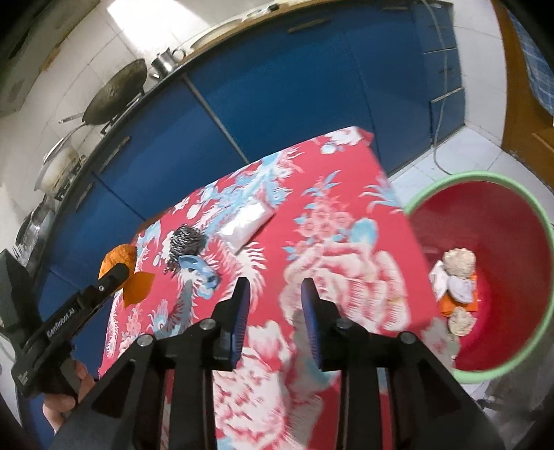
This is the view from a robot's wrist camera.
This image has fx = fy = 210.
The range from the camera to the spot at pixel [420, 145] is 790 millimeters.
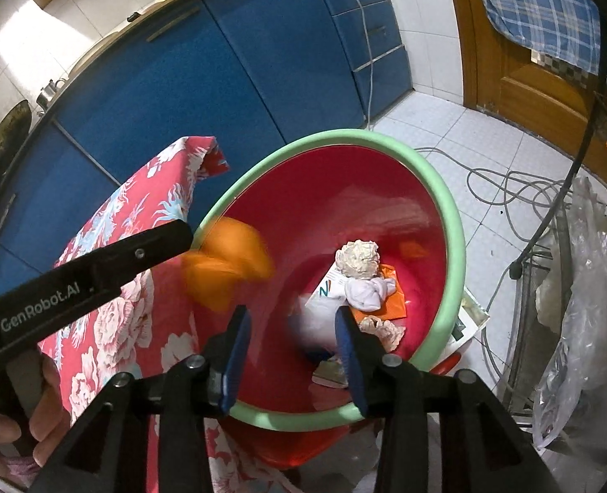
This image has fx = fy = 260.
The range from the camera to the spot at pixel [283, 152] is 245 millimeters.
